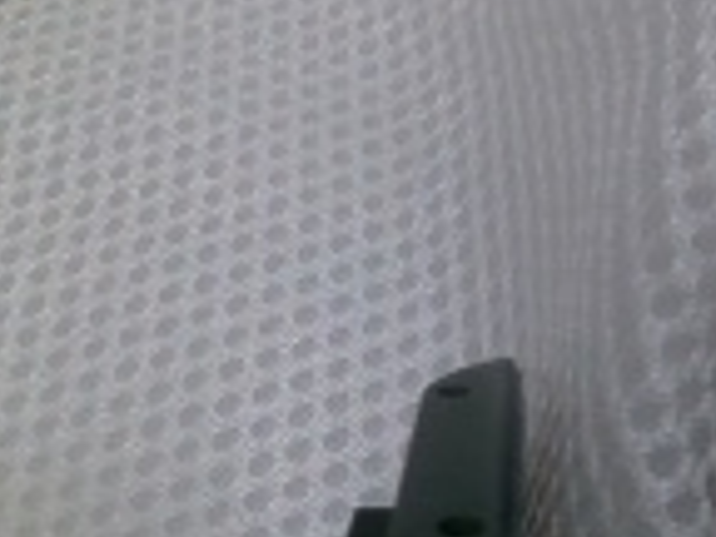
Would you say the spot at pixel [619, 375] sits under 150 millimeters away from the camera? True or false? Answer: true
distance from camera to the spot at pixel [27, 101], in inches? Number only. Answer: 6.0
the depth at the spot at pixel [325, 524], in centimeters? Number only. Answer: 10.1
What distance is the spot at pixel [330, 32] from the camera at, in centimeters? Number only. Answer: 15.7
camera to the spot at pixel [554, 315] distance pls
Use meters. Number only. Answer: 0.100
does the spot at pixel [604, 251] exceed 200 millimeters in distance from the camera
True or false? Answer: false
